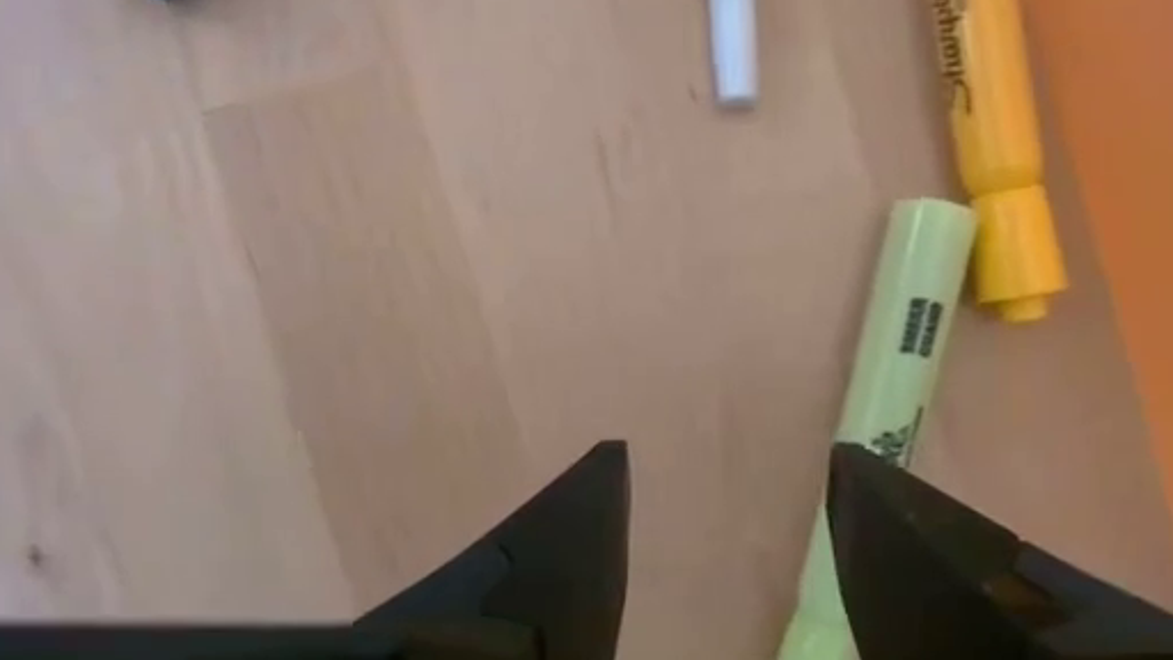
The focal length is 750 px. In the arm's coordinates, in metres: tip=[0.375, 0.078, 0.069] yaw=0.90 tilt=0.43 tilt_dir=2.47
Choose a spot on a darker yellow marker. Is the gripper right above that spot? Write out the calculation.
Darker yellow marker: at (983, 124)
Going straight down, the gripper lands at: (713, 466)
Gap right in the picture ~ 0.057 m
Gap up in the picture ~ 0.073 m
Picture right, in the arm's axes = (cos(yaw), sin(yaw)) = (cos(0.90), sin(0.90)) = (0.622, 0.783)
Picture up, in the arm's axes = (-sin(yaw), cos(yaw)) = (-0.783, 0.622)
Move = gap right * picture right + gap up * picture up = 0.057 * (0.622, 0.783) + 0.073 * (-0.783, 0.622) = (-0.022, 0.090) m
Goal = tip + move = (0.375, 0.078) + (-0.022, 0.090) = (0.353, 0.168) m
Distance to move = sqrt((-0.022)**2 + 0.090**2) = 0.093 m
Lined up (within 0.02 m)? 0.093 >= 0.02, so no
